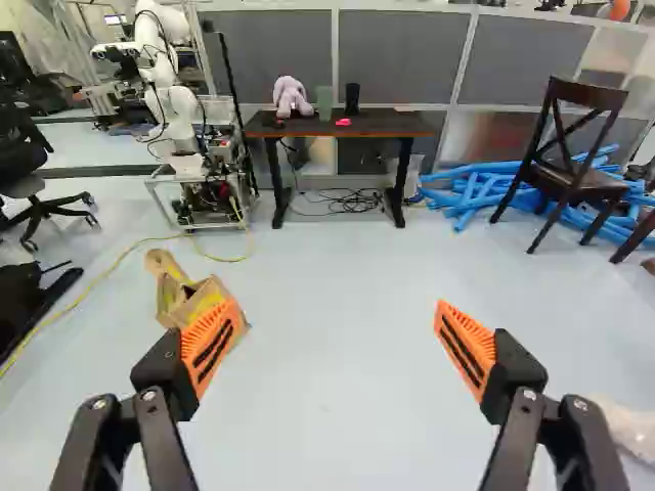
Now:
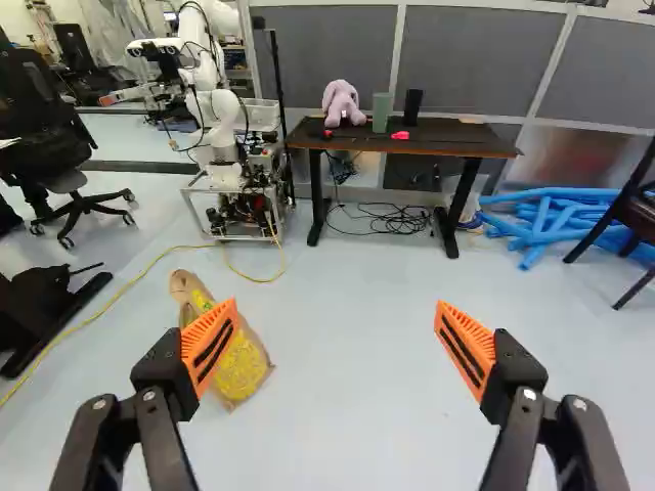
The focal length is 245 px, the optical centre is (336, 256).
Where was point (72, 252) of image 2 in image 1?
[36, 254]
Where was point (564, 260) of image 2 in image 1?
[490, 221]
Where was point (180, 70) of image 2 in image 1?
[140, 69]
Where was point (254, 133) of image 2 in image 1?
[211, 127]
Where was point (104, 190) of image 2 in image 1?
[61, 195]
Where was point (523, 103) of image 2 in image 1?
[445, 92]
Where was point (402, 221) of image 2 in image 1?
[357, 201]
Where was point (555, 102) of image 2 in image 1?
[471, 90]
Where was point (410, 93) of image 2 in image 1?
[348, 87]
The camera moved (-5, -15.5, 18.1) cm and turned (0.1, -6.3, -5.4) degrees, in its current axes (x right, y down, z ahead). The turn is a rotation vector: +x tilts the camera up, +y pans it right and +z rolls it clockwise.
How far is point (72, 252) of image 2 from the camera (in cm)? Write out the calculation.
Match in image 1: (36, 254)
Lens distortion: too large to triangulate
Depth by eye ≈ 153.5 cm
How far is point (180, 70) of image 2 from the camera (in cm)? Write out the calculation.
Match in image 1: (140, 69)
Lens distortion: too large to triangulate
Depth by eye ≈ 79.5 cm
